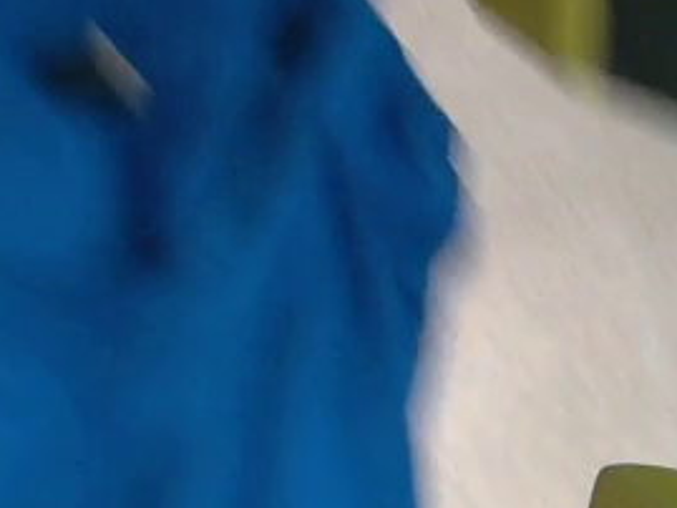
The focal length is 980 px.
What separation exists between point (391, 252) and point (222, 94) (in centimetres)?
7.5

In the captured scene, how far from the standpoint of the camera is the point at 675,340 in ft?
1.37

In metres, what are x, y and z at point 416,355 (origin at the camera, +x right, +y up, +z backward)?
(0.022, -0.029, -0.299)

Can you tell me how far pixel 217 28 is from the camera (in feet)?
0.83

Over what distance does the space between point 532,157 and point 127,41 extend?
0.571 feet

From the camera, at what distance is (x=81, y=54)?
0.22 metres

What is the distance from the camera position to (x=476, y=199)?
334 millimetres

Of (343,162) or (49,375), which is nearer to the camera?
(49,375)

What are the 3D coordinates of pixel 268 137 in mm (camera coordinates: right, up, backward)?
(-19, 31, -255)

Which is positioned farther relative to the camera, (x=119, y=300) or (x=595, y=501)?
(x=119, y=300)

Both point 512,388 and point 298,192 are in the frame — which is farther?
point 512,388

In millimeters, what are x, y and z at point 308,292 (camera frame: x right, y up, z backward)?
(-9, -10, -267)

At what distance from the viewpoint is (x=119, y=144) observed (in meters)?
0.23

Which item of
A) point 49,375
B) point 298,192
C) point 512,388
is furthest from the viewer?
point 512,388

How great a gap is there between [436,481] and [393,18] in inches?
5.62

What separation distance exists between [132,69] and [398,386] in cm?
12.1

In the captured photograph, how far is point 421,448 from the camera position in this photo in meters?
0.30

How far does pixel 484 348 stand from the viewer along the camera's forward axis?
1.085 ft

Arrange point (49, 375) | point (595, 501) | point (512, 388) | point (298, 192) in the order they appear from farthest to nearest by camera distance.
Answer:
point (512, 388) > point (298, 192) > point (49, 375) > point (595, 501)

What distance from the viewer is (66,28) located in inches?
8.70

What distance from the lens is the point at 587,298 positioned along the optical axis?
0.38 metres

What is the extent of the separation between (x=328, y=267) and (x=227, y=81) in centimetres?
5.9
